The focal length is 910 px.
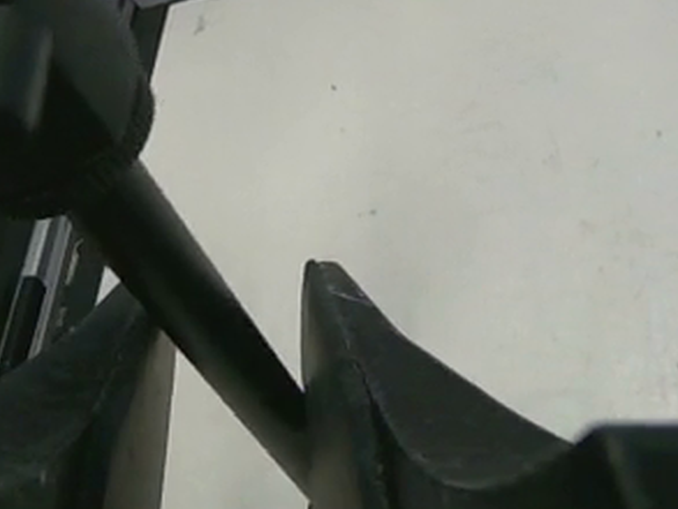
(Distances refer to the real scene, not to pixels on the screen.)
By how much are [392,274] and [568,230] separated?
78 millimetres

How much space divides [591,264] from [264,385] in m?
0.289

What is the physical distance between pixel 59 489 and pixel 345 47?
469 millimetres

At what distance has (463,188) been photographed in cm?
42.8

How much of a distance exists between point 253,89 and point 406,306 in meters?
0.182

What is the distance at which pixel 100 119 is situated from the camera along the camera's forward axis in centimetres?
7.7

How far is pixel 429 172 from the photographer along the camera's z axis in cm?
44.1

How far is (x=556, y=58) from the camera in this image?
452 mm

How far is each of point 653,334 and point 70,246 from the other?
30.5 cm

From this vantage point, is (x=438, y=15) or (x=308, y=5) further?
(x=308, y=5)

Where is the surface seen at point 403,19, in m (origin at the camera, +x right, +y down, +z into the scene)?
(0.036, -0.132, 0.506)

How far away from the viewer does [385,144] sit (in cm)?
45.9

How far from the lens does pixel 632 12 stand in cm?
45.1

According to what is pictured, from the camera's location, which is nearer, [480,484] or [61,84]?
[480,484]

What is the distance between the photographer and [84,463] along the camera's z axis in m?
0.072

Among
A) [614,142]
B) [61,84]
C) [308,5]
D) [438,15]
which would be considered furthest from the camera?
[308,5]

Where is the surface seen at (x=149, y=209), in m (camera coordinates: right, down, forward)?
(-0.020, -0.005, 0.094)

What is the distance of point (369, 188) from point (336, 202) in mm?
17

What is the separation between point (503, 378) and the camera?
0.370 meters

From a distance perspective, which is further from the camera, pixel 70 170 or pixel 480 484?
pixel 70 170

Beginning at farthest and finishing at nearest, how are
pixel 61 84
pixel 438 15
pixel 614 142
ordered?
pixel 438 15 > pixel 614 142 > pixel 61 84

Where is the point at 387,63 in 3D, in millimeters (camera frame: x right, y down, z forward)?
(26, -104, 491)

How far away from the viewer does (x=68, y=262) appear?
19.49 inches
